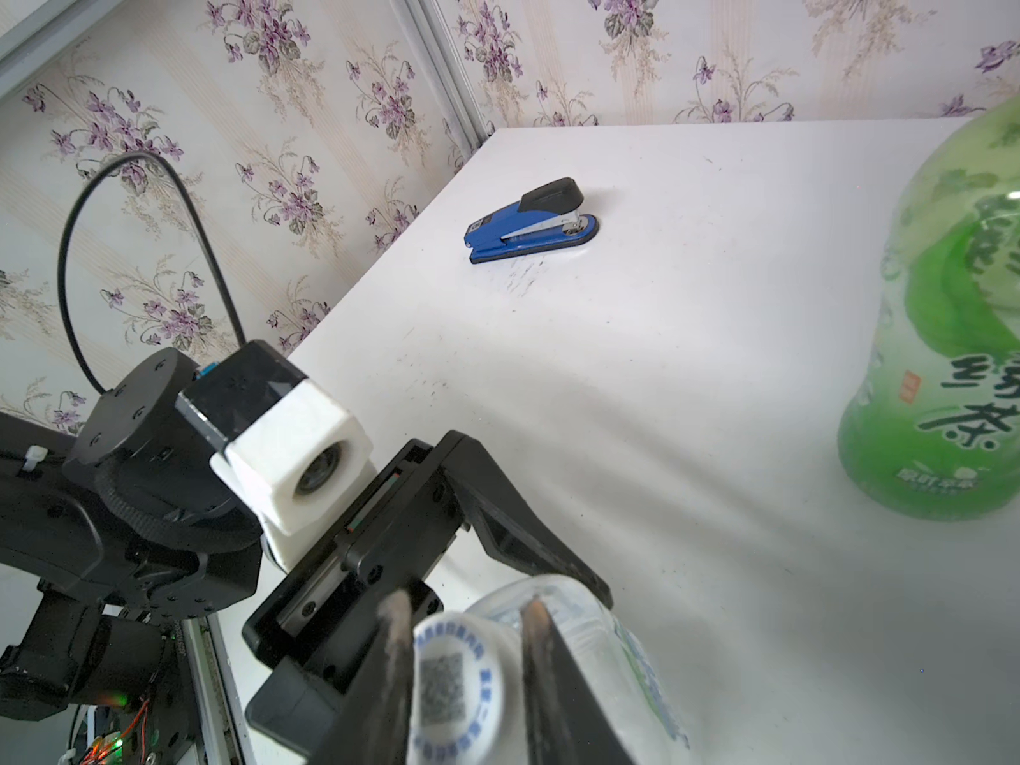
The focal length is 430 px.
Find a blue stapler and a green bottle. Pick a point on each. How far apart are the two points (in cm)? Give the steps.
Blue stapler: pixel (542, 224), depth ≈ 47.0 cm
Green bottle: pixel (954, 410), depth ≈ 16.8 cm
Gap across the image ≈ 19.9 cm
Depth gap = 47.0 − 16.8 = 30.2 cm
Total distance = √(gap across the image² + depth gap²) = √(19.9² + 30.2²) = 36.2 cm
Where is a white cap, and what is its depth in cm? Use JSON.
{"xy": [465, 726], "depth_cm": 8.7}
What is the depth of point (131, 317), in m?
0.58
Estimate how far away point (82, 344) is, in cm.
55.4
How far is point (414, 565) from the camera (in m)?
0.19
